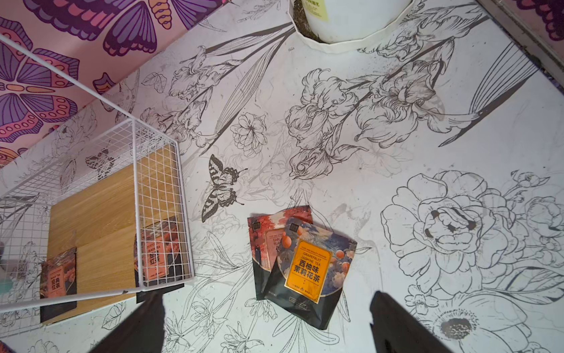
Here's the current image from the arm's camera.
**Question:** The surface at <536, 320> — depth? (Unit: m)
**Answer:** About 0.195 m.

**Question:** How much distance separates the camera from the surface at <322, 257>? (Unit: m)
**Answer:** Its depth is about 0.244 m.

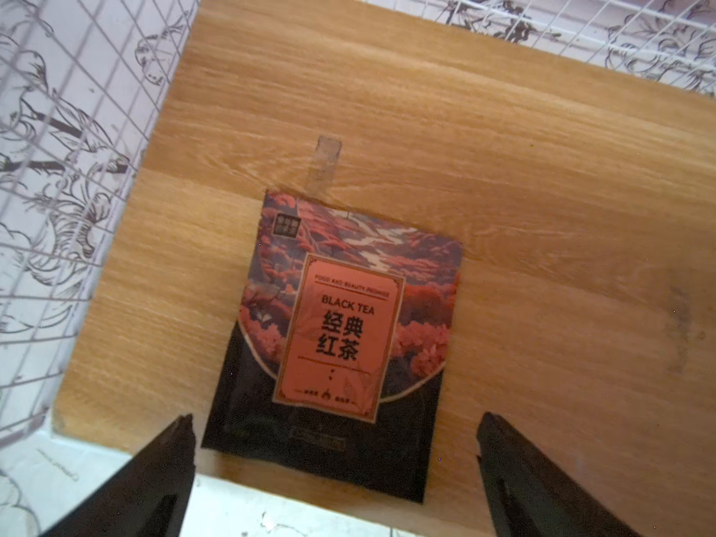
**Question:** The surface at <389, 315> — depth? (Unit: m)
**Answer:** About 0.113 m.

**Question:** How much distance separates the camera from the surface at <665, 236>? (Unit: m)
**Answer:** Its depth is about 0.133 m.

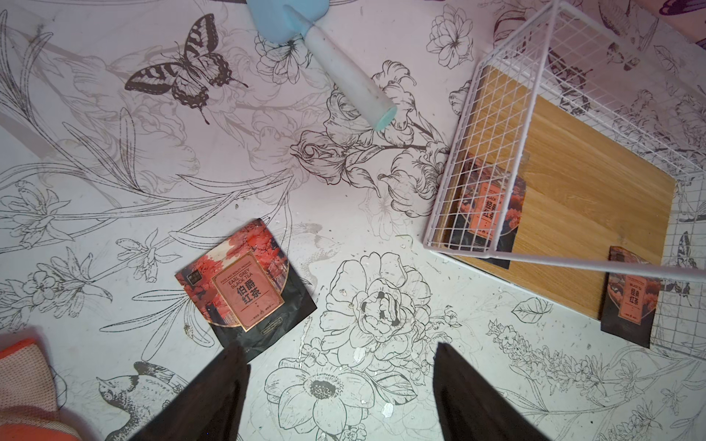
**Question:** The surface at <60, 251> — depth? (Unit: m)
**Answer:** About 0.182 m.

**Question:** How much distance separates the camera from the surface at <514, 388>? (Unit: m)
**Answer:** Its depth is about 0.257 m.

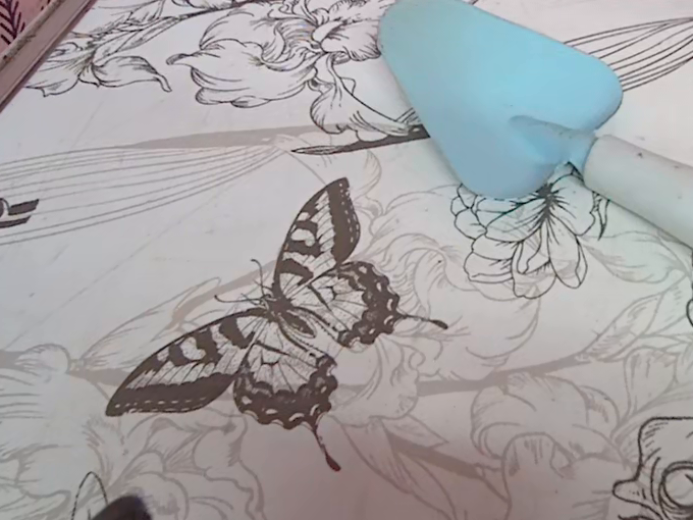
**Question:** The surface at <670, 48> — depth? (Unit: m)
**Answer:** About 0.243 m.

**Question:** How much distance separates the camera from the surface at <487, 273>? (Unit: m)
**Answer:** Its depth is about 0.208 m.

